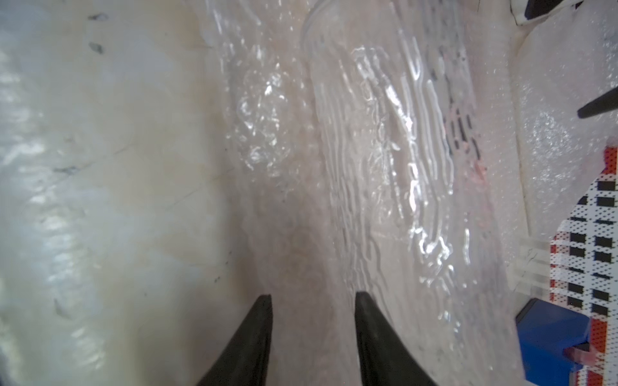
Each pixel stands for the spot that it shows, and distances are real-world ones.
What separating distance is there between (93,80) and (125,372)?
0.102 m

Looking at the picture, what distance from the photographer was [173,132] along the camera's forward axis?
89mm

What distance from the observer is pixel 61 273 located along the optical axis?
7.3 cm

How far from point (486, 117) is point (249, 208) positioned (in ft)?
0.987

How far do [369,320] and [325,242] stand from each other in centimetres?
6.0

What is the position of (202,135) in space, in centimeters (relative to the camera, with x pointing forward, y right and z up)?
(9.5, -4.8, 2.2)

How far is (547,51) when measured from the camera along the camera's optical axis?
0.239m

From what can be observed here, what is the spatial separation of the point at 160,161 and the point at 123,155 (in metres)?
0.011

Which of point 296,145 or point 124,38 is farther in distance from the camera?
point 296,145

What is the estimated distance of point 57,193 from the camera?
72 mm

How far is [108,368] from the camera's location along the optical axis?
81mm

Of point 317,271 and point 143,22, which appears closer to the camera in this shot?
point 143,22

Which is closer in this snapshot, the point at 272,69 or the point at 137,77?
the point at 137,77

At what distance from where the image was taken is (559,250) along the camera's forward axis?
0.496m

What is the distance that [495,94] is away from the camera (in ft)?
0.900

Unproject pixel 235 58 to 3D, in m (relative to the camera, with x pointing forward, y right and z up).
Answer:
(0.100, -0.035, 0.057)

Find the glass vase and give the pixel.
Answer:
(385, 150)

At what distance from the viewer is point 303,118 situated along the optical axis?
119mm
